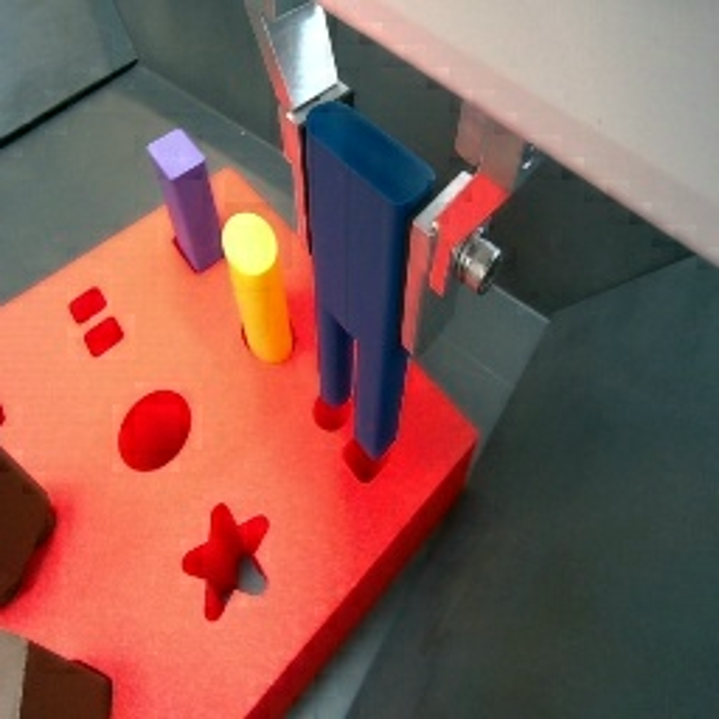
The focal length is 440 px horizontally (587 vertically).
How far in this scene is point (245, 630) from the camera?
17.2 centimetres

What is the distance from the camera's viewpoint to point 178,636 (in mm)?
172

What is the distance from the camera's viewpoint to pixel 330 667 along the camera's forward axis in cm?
20.9

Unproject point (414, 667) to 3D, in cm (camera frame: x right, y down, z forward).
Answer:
(2.7, 9.8, 18.6)

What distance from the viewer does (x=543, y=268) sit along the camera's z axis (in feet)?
0.962

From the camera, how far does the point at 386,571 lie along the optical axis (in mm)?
206

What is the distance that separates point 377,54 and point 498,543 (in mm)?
247

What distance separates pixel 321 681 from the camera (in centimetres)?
20.6

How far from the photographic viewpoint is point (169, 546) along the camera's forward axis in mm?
188

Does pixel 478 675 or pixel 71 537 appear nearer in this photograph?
pixel 478 675

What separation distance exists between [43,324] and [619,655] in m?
0.296

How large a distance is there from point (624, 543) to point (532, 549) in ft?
0.120

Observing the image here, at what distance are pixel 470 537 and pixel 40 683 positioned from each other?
0.173 metres

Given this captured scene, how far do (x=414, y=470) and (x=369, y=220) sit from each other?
0.112 meters

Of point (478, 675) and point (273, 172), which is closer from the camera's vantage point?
point (478, 675)

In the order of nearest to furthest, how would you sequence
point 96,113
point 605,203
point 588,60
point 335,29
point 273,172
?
point 588,60, point 605,203, point 335,29, point 273,172, point 96,113

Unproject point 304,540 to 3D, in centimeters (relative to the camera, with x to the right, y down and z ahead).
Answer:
(-2.0, 5.8, 18.8)

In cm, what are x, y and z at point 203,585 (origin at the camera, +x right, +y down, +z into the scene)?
(-6.1, 7.0, 18.0)

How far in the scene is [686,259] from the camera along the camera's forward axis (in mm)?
236

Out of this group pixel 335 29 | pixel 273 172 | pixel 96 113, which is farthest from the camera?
pixel 96 113

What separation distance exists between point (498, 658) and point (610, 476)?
0.073 meters

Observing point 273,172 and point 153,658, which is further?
point 273,172

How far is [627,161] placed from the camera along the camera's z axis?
0.210 feet
